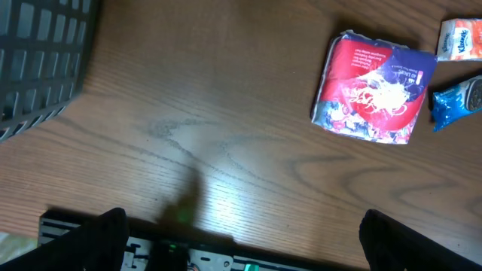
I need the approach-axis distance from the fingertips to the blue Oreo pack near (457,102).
264 millimeters
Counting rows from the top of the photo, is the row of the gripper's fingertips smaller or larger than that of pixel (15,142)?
larger
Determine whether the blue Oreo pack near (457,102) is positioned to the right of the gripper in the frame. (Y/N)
Y
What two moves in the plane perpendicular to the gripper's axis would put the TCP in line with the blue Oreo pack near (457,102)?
310 millimeters right, 38 millimeters down
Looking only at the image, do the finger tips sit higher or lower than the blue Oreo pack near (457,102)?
lower
